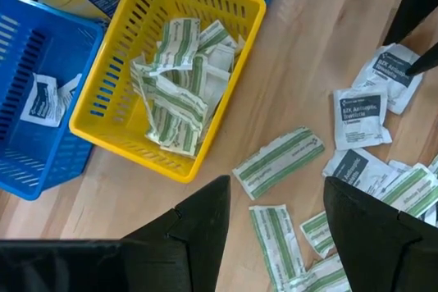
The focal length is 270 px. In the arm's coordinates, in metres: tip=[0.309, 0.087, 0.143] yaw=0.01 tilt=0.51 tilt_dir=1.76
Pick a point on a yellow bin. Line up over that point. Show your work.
Yellow bin: at (237, 70)
Where the gripper would land: (283, 189)
Error right in the image ~ -0.032 m
Error up in the image ~ 0.088 m
Image right, in the arm's axes = (cos(yaw), sin(yaw)) = (cos(0.01), sin(0.01)) = (1.000, 0.010)
Image up, in the arm's axes = (-sin(yaw), cos(yaw)) = (-0.010, 1.000)
Move = error right * image right + error up * image up = -0.032 * (1.000, 0.010) + 0.088 * (-0.010, 1.000) = (-0.033, 0.088) m
New position = tip + move = (0.309, 0.087) + (-0.033, 0.088) = (0.276, 0.175) m
Length of the move = sqrt((-0.033)**2 + 0.088**2) = 0.094 m
Already lined up (within 0.02 m)? 0.094 >= 0.02, so no
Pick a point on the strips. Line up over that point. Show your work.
Strips: at (278, 159)
Where the gripper would land: (283, 189)
Error right in the image ~ -0.004 m
Error up in the image ~ 0.028 m
Image right, in the arm's axes = (cos(yaw), sin(yaw)) = (cos(0.01), sin(0.01)) = (1.000, 0.010)
Image up, in the arm's axes = (-sin(yaw), cos(yaw)) = (-0.010, 1.000)
Move = error right * image right + error up * image up = -0.004 * (1.000, 0.010) + 0.028 * (-0.010, 1.000) = (-0.004, 0.028) m
New position = tip + move = (0.309, 0.087) + (-0.004, 0.028) = (0.305, 0.115) m
Length of the move = sqrt((-0.004)**2 + 0.028**2) = 0.028 m
Already lined up (within 0.02 m)? 0.028 >= 0.02, so no
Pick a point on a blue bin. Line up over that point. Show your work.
Blue bin: at (25, 161)
Where the gripper would land: (283, 189)
Error right in the image ~ -0.252 m
Error up in the image ~ 0.029 m
Image right, in the arm's axes = (cos(yaw), sin(yaw)) = (cos(0.01), sin(0.01)) = (1.000, 0.010)
Image up, in the arm's axes = (-sin(yaw), cos(yaw)) = (-0.010, 1.000)
Move = error right * image right + error up * image up = -0.252 * (1.000, 0.010) + 0.029 * (-0.010, 1.000) = (-0.252, 0.026) m
New position = tip + move = (0.309, 0.087) + (-0.252, 0.026) = (0.057, 0.113) m
Length of the move = sqrt((-0.252)**2 + 0.026**2) = 0.253 m
Already lined up (within 0.02 m)? 0.253 >= 0.02, so no
